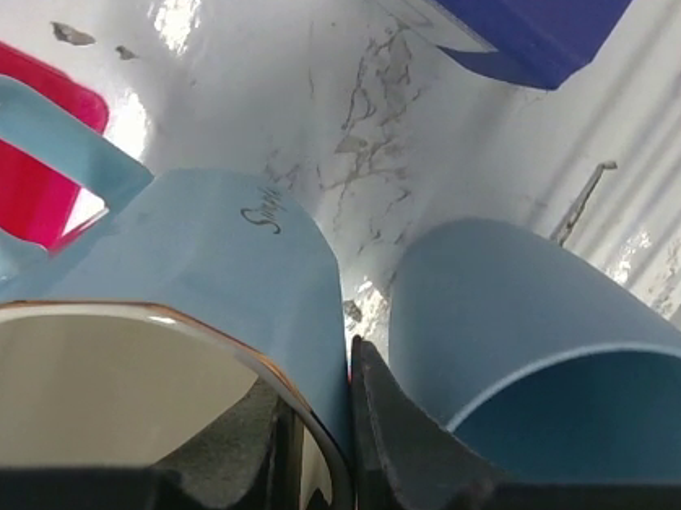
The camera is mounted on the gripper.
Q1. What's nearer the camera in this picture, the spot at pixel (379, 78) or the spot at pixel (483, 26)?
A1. the spot at pixel (483, 26)

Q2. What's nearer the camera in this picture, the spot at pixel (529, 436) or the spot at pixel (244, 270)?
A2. the spot at pixel (244, 270)

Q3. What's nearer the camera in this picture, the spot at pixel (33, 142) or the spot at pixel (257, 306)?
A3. the spot at pixel (257, 306)

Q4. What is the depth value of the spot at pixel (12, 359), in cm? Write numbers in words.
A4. twelve centimetres

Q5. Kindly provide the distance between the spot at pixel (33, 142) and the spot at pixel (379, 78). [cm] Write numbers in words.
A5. eleven centimetres

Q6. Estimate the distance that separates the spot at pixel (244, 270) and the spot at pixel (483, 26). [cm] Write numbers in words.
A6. seven centimetres

